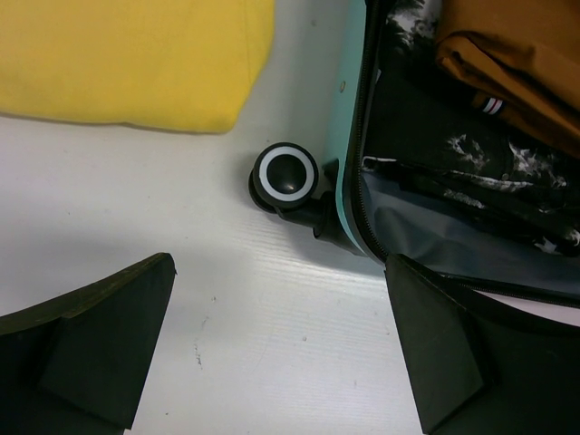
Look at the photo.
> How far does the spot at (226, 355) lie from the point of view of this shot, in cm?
31.0 cm.
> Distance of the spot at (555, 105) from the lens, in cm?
26.8 cm.
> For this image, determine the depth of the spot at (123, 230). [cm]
29.7 cm.
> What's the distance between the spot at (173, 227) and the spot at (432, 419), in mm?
255 mm.
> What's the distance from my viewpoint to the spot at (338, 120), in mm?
298 mm.
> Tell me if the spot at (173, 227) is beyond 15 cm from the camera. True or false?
True.
